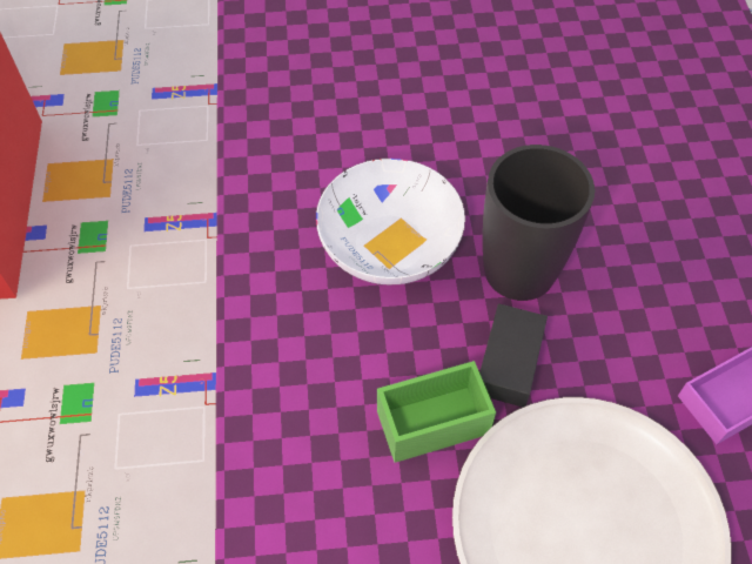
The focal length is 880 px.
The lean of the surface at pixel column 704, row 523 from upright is 66°.
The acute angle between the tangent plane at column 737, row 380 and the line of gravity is 90°.
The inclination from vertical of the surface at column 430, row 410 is 90°.
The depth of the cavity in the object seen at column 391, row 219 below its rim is 4.3 cm.
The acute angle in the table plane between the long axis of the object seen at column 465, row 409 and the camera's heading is 73°.
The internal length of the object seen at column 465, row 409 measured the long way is 7.5 cm.
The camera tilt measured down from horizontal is 58°.
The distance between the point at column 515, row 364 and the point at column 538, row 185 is 16.0 cm.
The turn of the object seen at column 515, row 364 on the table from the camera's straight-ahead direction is 17°.
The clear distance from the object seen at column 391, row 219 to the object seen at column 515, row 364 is 5.8 cm.
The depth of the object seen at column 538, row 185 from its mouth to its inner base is 12.1 cm.
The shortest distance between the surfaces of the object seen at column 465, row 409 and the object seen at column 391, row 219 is 9.2 cm.
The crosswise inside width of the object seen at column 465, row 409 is 4.0 cm.
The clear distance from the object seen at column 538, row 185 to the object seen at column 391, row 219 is 1.8 cm.
